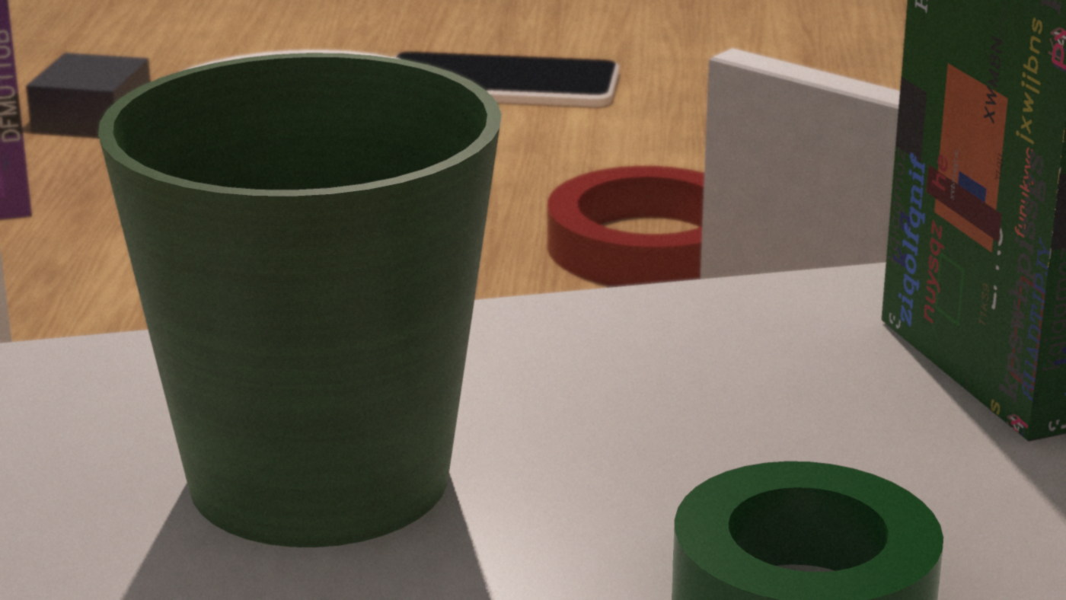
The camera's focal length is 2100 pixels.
1. What depth does the camera see the block near (81, 92) at? Round it. Write numbers in words.
Forty-nine inches.
2. how far away is the phone near (531, 77) from the camera in this shot
Round it. Write numbers in words.
Fifty-two inches.
3. Tell me how far into the scene pixel (394, 434) sits, measured from the camera. Round it. Write numbers in words.
Seventeen inches.
4. Estimate the distance from the camera to pixel (574, 251). Round it. Write numbers in words.
Forty-two inches.
5. What's the depth of pixel (0, 7) in this frame? Round it. Write numbers in words.
Forty-three inches.
